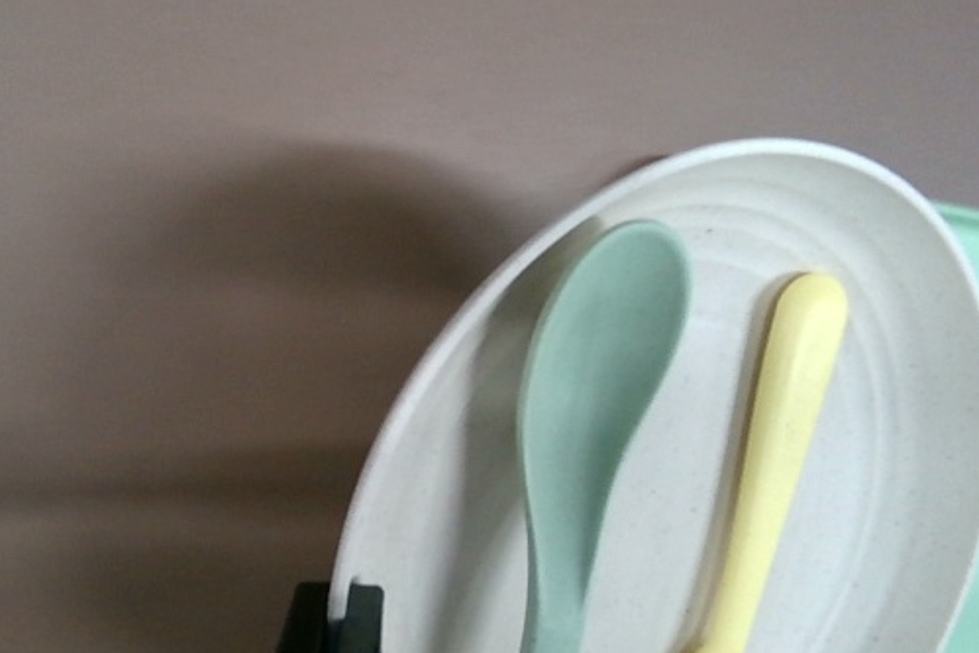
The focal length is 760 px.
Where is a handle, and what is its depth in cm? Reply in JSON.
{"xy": [813, 308], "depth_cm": 16.9}
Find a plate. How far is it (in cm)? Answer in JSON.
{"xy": [881, 538], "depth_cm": 20.0}
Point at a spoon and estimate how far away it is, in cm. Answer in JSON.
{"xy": [611, 322], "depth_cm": 15.0}
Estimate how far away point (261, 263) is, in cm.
24.5
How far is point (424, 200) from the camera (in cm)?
25.8
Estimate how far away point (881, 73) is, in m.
0.310
